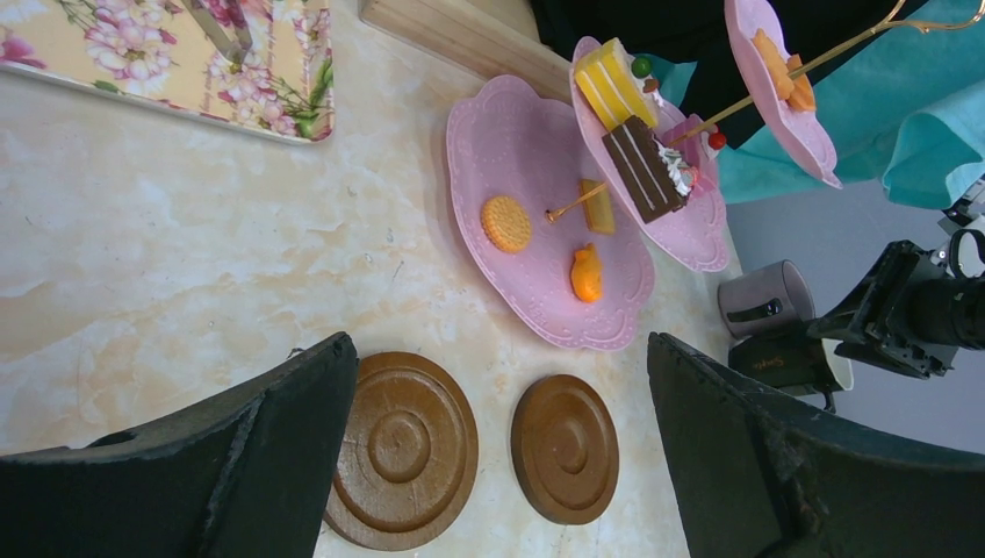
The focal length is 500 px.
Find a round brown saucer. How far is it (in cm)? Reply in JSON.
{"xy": [562, 438], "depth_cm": 38.1}
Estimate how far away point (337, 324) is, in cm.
29.7
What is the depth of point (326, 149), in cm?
33.1
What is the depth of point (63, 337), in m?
0.21
